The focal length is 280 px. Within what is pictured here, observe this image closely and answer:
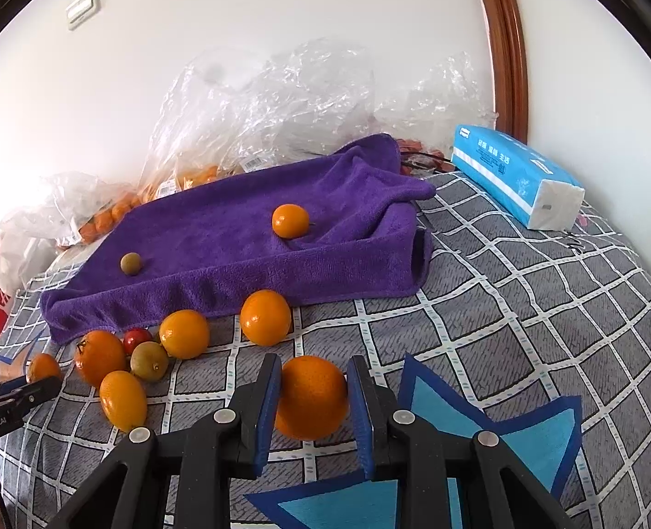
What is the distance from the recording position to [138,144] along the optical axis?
0.435m

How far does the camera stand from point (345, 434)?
11.6cm

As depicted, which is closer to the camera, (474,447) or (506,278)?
(474,447)

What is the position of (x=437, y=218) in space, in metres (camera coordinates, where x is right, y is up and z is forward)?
(0.108, 0.046, 0.256)

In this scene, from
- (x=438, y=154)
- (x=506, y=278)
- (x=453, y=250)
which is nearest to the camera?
(x=506, y=278)

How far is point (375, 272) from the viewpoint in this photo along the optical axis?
178 millimetres

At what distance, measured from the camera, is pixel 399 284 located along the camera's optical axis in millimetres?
180

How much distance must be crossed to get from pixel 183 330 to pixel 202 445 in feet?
0.366

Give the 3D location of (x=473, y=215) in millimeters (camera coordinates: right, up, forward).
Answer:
(139, 49, 239)

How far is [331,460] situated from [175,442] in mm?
74

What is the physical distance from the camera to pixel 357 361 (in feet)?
0.365

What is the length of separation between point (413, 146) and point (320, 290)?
29.2cm

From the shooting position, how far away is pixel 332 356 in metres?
0.153

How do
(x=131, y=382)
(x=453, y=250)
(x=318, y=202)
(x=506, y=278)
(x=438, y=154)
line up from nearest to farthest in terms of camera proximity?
1. (x=131, y=382)
2. (x=506, y=278)
3. (x=453, y=250)
4. (x=318, y=202)
5. (x=438, y=154)

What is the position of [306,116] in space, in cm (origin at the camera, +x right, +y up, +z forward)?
(-2.2, 19.5, 33.5)

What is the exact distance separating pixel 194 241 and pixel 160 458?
262 mm

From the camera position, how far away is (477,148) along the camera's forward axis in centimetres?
26.6

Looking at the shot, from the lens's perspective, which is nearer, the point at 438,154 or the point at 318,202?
the point at 318,202

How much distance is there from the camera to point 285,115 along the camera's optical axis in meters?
0.339

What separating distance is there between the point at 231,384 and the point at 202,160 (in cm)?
38.1

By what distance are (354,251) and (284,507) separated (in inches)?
5.75

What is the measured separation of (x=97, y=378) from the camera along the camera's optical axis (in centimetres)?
13.4

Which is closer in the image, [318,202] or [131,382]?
[131,382]
